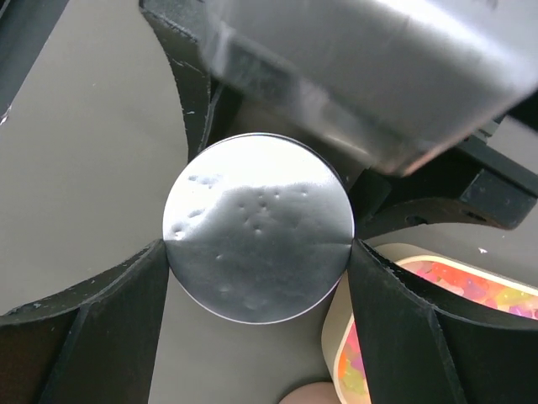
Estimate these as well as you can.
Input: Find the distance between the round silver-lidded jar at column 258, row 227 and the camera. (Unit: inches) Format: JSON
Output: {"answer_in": 5.4}
